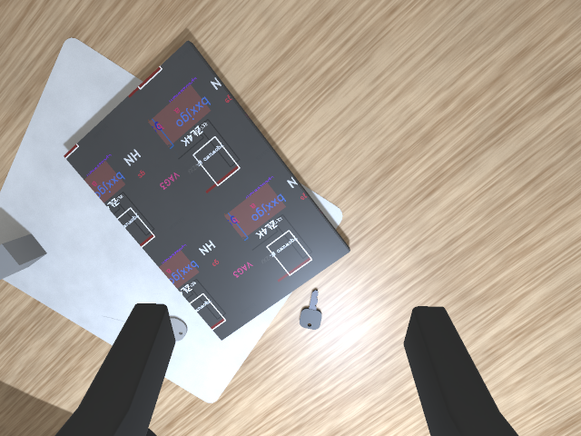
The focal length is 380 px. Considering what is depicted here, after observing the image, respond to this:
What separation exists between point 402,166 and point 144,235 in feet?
0.837

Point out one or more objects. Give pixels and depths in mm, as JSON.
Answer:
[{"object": "block", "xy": [19, 254], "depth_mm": 366}, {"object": "key", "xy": [311, 313], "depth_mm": 381}, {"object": "book", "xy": [206, 193], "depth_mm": 354}]

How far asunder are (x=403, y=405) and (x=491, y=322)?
128 mm

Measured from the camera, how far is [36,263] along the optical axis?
39.9 cm

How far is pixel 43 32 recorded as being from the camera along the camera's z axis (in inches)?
13.64

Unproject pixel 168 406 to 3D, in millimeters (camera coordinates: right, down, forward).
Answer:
(-138, 213, 425)

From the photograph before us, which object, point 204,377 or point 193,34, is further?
point 204,377

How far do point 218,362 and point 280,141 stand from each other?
0.804 ft

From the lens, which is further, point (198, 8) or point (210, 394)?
point (210, 394)

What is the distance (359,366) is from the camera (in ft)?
1.291

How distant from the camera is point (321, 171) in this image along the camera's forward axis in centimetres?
35.2

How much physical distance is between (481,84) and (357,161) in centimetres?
12.3

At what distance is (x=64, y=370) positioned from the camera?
1.400 ft

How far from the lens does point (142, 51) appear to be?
342 millimetres

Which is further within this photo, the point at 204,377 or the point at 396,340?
the point at 204,377

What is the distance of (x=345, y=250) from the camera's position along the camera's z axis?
0.354 metres

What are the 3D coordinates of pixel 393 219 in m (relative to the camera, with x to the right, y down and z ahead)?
(0.098, 0.001, 0.356)

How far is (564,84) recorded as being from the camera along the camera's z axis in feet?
1.046
